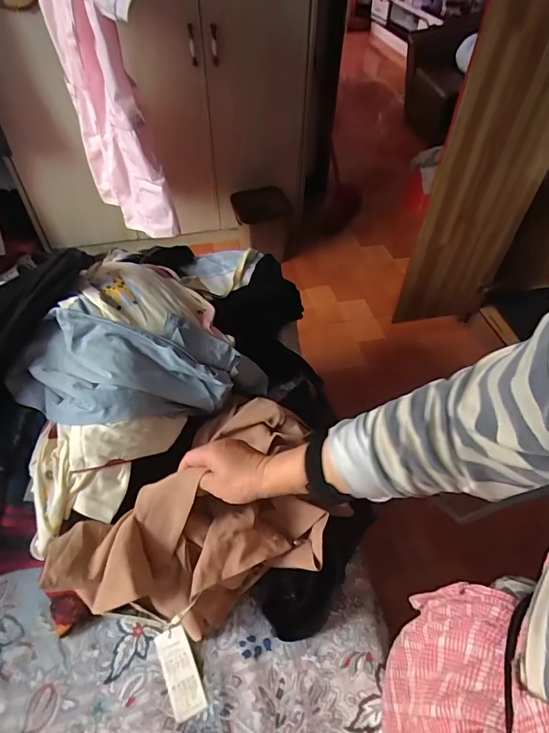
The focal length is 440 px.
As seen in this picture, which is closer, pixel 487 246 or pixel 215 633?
pixel 215 633

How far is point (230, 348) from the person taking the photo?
705 mm

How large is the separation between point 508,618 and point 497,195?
1.19m

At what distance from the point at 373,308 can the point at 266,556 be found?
1.50 meters

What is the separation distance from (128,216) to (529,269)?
1.39 metres

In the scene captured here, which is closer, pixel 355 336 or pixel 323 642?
pixel 323 642

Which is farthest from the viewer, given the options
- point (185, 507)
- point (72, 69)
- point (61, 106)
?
point (61, 106)

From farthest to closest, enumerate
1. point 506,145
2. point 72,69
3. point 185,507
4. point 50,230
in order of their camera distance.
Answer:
point 50,230
point 72,69
point 506,145
point 185,507

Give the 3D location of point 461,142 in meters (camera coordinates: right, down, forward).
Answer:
(0.454, -0.544, 1.056)

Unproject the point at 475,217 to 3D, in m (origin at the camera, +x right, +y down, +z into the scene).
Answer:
(0.586, -0.434, 1.270)

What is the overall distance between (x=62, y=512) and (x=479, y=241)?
1329mm

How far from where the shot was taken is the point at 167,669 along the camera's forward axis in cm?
56.4

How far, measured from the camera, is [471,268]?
143.6cm

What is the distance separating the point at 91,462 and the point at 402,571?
892 mm

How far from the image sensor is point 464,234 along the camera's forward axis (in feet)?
4.31

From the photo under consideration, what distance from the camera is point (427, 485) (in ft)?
1.31

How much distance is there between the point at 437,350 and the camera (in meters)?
1.67

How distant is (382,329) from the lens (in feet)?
5.39

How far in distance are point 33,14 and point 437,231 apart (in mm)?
1341

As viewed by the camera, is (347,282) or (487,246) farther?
(347,282)

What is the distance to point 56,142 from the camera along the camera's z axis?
1585 millimetres

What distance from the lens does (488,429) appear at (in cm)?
29.4

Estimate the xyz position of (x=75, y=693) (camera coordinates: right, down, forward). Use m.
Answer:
(-0.248, 0.408, 0.545)
